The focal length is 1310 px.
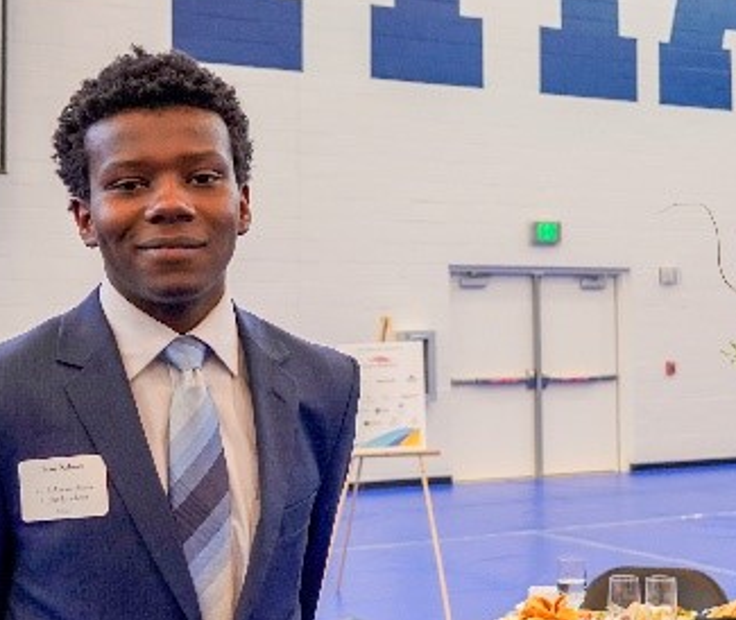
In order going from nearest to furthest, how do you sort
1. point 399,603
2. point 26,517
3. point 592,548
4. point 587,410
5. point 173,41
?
point 26,517 < point 399,603 < point 592,548 < point 173,41 < point 587,410

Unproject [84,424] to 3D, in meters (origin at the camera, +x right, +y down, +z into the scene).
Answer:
(-0.29, 0.12, 1.36)

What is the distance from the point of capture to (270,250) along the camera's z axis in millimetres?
10597

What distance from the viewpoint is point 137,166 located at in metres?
1.40

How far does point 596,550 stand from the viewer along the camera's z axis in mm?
8090

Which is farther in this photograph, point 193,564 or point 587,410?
point 587,410

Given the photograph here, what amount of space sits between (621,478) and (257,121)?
180 inches

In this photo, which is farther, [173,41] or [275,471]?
[173,41]

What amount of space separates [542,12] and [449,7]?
956 mm

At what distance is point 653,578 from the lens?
3380 millimetres

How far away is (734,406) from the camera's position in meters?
12.7

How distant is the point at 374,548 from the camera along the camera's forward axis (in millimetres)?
8255

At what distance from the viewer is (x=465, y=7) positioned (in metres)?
11.4

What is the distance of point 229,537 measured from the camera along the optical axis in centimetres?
140

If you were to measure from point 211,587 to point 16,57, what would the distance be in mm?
8923

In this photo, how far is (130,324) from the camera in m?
1.43

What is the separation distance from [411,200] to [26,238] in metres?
3.23

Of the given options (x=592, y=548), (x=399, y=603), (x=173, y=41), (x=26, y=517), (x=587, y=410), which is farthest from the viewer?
(x=587, y=410)

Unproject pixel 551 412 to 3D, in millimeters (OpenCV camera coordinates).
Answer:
(1683, 946, 11988)

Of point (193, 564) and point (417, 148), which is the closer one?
point (193, 564)

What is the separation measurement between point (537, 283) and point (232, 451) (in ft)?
34.8

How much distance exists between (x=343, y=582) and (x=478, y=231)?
16.2 feet

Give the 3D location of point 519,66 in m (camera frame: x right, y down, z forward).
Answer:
(1.35, -2.17, 11.65)
